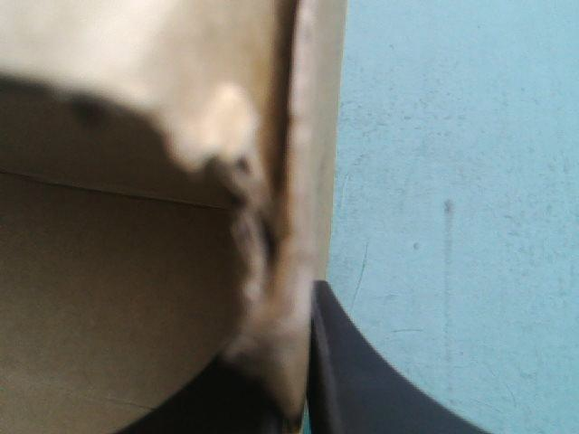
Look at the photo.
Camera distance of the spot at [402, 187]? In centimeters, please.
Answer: It's roughly 31.7 cm from the lens.
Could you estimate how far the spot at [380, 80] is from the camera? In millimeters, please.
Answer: 357 mm.
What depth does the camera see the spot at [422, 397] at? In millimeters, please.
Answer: Roughly 70 mm from the viewpoint.
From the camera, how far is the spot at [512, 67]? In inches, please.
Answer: Looks like 14.2 in.
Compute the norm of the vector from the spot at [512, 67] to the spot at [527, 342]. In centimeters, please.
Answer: About 21.3 cm, straight-line.
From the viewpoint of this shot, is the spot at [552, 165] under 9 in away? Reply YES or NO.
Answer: NO
